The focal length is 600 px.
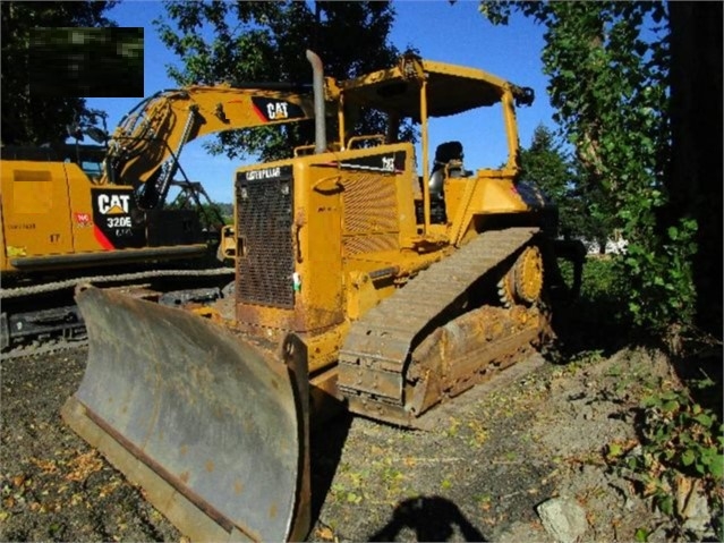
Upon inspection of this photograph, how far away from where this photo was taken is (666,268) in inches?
159

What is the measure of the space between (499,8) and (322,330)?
282 cm

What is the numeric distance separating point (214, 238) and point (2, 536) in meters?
7.72

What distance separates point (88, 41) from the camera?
27.6ft

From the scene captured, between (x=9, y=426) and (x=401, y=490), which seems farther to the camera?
(x=9, y=426)

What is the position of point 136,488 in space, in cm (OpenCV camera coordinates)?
(-151, 145, 404)

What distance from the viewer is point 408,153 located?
5801 millimetres

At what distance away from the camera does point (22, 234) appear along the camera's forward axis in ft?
24.0

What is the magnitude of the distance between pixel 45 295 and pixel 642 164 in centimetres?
716

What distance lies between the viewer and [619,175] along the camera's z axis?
4.22m

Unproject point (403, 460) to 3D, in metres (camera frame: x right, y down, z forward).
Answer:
(0.30, 1.33, 4.25)

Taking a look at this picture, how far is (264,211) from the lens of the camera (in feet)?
16.9

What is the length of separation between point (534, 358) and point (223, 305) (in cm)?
318

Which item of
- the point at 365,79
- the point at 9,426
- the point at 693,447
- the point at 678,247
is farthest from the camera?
the point at 365,79

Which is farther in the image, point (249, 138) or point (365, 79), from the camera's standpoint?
point (249, 138)

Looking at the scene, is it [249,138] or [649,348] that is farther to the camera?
[249,138]

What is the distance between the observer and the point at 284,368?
3.05 m

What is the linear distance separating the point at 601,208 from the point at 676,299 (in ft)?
2.93

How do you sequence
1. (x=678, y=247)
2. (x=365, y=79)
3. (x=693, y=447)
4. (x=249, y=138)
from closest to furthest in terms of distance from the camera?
(x=693, y=447) → (x=678, y=247) → (x=365, y=79) → (x=249, y=138)

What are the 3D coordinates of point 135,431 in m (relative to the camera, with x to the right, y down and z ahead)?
(-1.67, 1.18, 4.44)

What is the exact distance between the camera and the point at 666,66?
4.07m

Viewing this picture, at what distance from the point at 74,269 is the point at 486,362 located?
573 centimetres

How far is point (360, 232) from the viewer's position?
530cm
